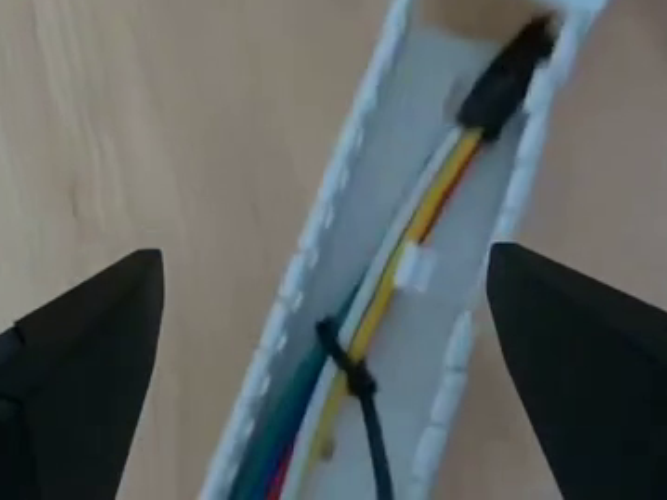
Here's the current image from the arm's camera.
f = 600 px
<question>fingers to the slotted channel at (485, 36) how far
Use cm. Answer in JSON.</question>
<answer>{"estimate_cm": 13.7}</answer>
